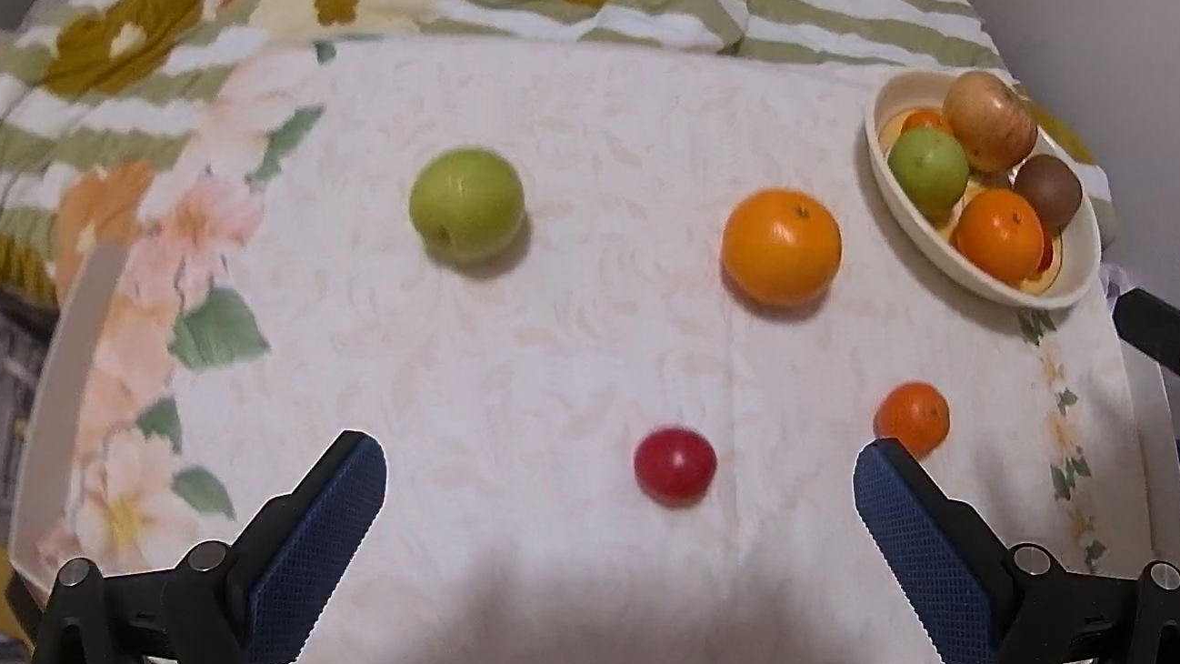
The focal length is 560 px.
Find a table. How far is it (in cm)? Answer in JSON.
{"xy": [536, 632], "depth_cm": 18.9}
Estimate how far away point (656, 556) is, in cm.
21.0
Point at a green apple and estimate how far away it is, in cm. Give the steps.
Position in the image: (465, 207)
Edge pixels: (452, 150), (483, 266)
Size in the image = √((483 − 452)² + (266 − 150)²) = 120 px
Real size ≈ 5.6 cm
Depth = focal length × real size / size in the image = 560 × 5.6 / 120 = 26.1 cm
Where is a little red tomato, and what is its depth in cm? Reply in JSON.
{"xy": [675, 464], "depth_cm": 20.7}
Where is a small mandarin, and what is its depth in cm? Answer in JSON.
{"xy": [911, 418], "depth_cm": 22.4}
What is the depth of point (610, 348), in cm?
25.6
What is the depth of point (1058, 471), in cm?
23.5
